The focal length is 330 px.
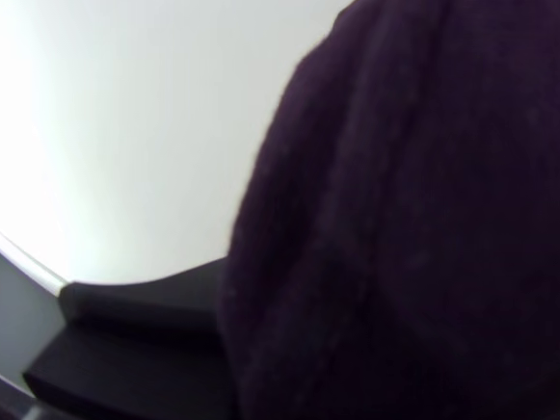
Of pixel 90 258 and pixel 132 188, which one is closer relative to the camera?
pixel 132 188

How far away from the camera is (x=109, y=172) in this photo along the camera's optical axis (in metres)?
0.48

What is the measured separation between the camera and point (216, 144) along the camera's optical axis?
38.4 centimetres

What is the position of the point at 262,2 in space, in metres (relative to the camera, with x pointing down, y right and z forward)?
(-0.184, -0.019, 0.254)

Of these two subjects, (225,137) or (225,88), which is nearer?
(225,88)

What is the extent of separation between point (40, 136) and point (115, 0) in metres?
0.34

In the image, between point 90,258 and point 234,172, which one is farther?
point 90,258

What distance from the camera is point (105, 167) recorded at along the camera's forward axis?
18.70 inches

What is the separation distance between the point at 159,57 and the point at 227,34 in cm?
9.1

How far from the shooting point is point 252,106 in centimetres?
33.5

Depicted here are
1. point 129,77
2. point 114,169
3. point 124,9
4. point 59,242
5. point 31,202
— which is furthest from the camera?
point 59,242

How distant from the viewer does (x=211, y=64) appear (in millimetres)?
311

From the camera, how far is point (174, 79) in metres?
0.34

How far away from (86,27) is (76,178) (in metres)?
0.31

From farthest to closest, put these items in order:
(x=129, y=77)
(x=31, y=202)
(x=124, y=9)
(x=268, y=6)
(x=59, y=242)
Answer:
(x=59, y=242), (x=31, y=202), (x=129, y=77), (x=124, y=9), (x=268, y=6)

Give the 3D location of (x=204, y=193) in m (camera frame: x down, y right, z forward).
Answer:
(-0.021, -0.104, 0.449)

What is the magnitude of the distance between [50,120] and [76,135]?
2.68 inches

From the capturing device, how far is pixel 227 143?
37.8cm

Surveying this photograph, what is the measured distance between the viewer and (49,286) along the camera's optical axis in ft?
4.19

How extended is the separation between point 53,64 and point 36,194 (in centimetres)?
43.7

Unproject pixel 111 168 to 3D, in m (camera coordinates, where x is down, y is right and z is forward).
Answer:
(-0.056, -0.267, 0.472)

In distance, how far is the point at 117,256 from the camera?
709 mm

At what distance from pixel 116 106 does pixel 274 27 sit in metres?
0.24
